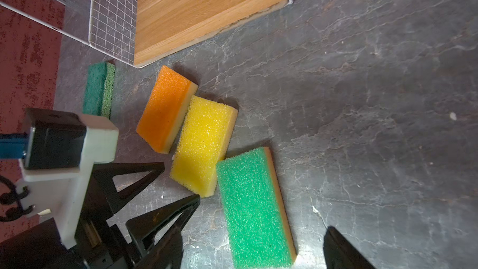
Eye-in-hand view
### From the camera's viewpoint, should the orange sponge @ (161, 121) be moved right or left to close the sideways gap to the bright green sponge @ (261, 244)?
right

### Scanning the image left to right, which of the bright green sponge @ (261, 244) or the orange sponge @ (161, 121) would the arm reach last?
the bright green sponge

### If a printer prints this photo starting from its bottom edge, which of the bright green sponge @ (261, 244) or the orange sponge @ (161, 121) gets printed first?
the bright green sponge

### If someone said the orange sponge @ (161, 121) is nearer the camera than the bright green sponge @ (261, 244), would they be right or wrong?
wrong

